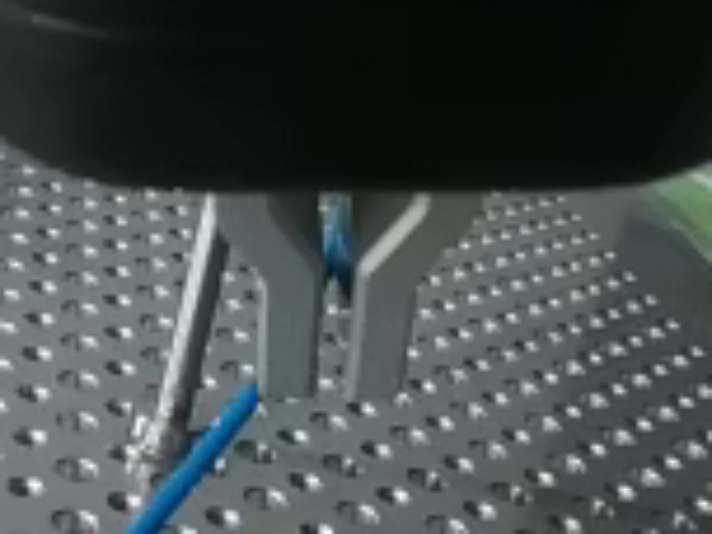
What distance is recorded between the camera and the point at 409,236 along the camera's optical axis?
16.3 cm

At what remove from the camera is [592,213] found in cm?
57.0

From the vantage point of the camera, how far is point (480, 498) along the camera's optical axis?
1.051 ft

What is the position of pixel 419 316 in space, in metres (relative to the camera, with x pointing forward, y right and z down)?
(0.416, 0.018, 0.014)

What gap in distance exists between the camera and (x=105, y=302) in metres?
0.364

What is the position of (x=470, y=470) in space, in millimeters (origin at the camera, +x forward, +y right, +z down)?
(332, 26, 47)

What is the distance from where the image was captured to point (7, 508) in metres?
0.263

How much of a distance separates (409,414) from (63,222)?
4.95 inches

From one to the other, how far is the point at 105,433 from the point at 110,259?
10.0cm

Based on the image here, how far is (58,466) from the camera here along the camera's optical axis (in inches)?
11.23

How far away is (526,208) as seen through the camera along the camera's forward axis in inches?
21.68

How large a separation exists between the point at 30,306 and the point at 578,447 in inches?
5.58

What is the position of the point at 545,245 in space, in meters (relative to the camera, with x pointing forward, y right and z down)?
(0.516, 0.067, -0.007)

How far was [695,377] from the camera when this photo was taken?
0.430m

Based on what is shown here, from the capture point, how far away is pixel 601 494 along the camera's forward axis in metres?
0.339

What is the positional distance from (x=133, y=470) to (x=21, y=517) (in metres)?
0.032
